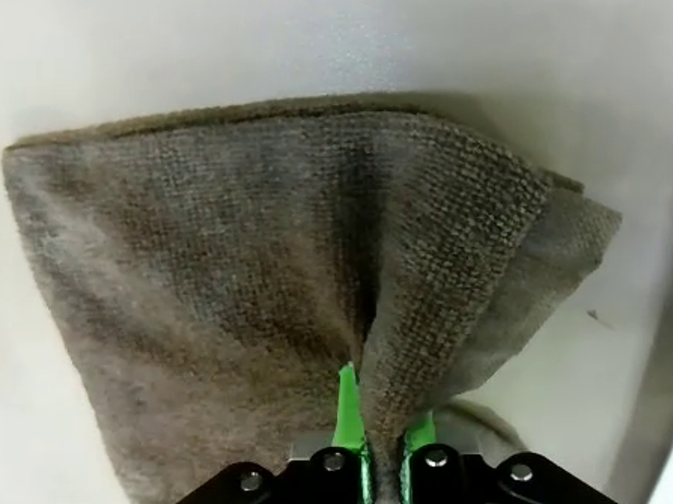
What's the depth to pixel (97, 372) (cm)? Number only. 16.2
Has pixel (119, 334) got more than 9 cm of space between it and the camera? Yes.
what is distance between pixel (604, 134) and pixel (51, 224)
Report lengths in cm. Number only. 15.0
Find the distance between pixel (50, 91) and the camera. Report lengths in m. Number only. 0.136
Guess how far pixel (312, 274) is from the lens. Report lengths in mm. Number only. 129
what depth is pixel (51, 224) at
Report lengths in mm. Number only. 144
